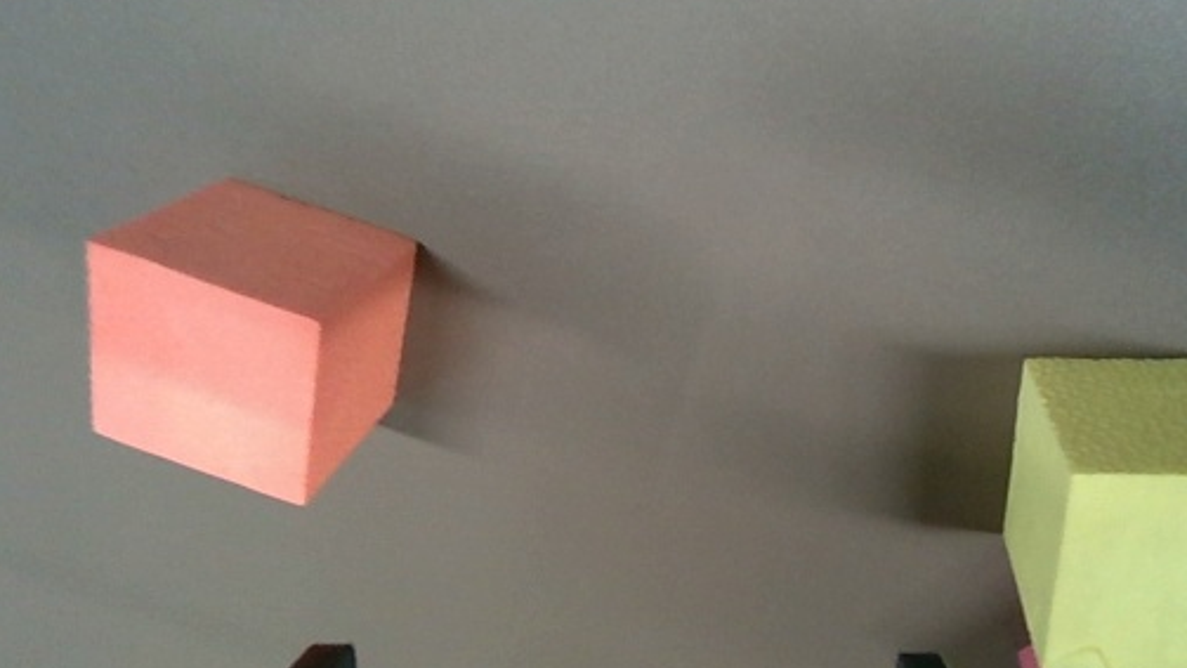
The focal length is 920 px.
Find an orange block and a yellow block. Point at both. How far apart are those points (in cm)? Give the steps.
Orange block: pixel (248, 308), depth ≈ 22.4 cm
Yellow block: pixel (1174, 496), depth ≈ 21.1 cm
Gap in the image plane ≈ 22.5 cm
Depth gap = 22.4 - 21.1 = 1.3 cm
Total distance = √(gap in the image plane² + depth gap²) = √(22.5² + 1.3²) = 22.5 cm
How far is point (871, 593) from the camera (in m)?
0.309
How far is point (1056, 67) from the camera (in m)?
0.228
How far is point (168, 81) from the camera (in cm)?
26.2
